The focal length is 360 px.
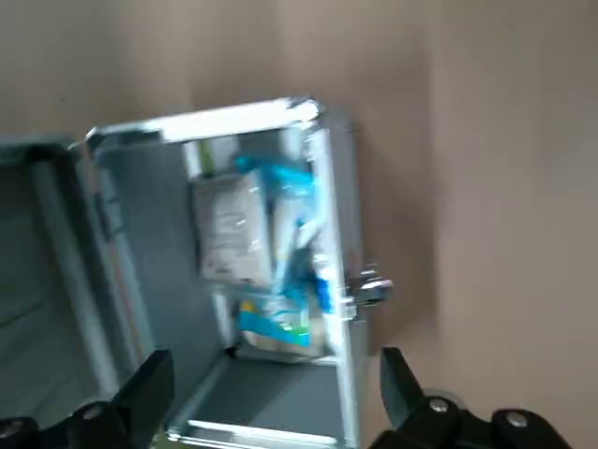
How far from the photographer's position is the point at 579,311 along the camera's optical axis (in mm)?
302

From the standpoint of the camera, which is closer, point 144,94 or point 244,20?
point 244,20

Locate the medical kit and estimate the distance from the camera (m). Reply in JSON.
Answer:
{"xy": [332, 282], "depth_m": 0.222}

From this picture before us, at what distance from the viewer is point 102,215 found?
25.0 cm

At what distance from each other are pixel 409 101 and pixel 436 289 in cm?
16.6

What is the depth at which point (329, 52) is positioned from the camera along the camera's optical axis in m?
0.30

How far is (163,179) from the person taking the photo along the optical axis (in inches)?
12.14

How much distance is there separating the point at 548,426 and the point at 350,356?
149 millimetres

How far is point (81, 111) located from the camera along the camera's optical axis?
1.225 feet

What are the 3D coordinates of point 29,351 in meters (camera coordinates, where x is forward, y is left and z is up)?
(0.232, 0.175, -0.081)

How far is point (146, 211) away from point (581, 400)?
41.0 centimetres

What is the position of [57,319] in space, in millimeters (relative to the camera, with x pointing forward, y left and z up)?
(250, 169, -65)

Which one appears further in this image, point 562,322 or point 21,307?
point 562,322

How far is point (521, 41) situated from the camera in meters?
0.26

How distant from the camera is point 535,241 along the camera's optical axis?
0.969 ft

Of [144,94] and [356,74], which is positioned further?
[144,94]

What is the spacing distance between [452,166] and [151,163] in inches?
9.70

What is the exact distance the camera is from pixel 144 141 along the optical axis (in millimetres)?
238
